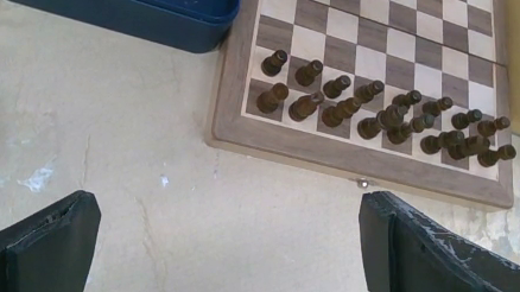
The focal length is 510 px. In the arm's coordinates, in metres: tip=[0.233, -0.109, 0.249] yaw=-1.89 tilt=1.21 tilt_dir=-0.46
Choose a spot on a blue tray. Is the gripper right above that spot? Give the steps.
Blue tray: at (140, 5)
Where the gripper would land: (134, 263)
Error right in the picture ≈ -0.017 m
Error up in the picture ≈ 0.173 m
Picture right, in the arm's axes = (cos(yaw), sin(yaw)) = (cos(-1.89), sin(-1.89)) = (-0.314, -0.949)
Picture up, in the arm's axes = (-sin(yaw), cos(yaw)) = (0.949, -0.314)
Move = error right × picture right + error up × picture up = -0.017 × (-0.314, -0.949) + 0.173 × (0.949, -0.314) = (0.170, -0.038) m
New position = tip + move = (0.233, -0.109) + (0.170, -0.038) = (0.403, -0.147) m
Length of the move = √(0.170² + (-0.038)²) = 0.174 m
Lined up (within 0.02 m)? 0.174 ≥ 0.02, so no
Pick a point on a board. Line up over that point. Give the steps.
Board: at (349, 5)
Where the gripper would land: (134, 263)
Error right in the picture ≈ 0.170 m
Error up in the picture ≈ 0.229 m
Picture right, in the arm's axes = (cos(yaw), sin(yaw)) = (cos(-1.89), sin(-1.89)) = (-0.314, -0.949)
Picture up, in the arm's axes = (-sin(yaw), cos(yaw)) = (0.949, -0.314)
Move = error right × picture right + error up × picture up = 0.170 × (-0.314, -0.949) + 0.229 × (0.949, -0.314) = (0.164, -0.233) m
New position = tip + move = (0.233, -0.109) + (0.164, -0.233) = (0.397, -0.342) m
Length of the move = √(0.164² + (-0.233)²) = 0.285 m
Lined up to begin with (within 0.02 m)? 0.285 ≥ 0.02, so no
